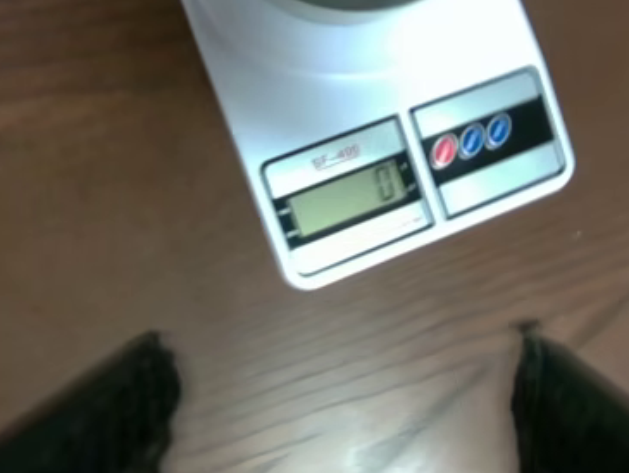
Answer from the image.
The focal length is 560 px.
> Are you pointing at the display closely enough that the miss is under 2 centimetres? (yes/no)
No.
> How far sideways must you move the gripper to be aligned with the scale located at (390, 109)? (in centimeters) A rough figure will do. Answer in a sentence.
I'd say 2 centimetres right.
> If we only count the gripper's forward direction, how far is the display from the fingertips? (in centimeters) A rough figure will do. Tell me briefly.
16 centimetres or so.
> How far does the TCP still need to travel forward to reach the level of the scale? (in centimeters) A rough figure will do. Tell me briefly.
Approx. 17 centimetres.
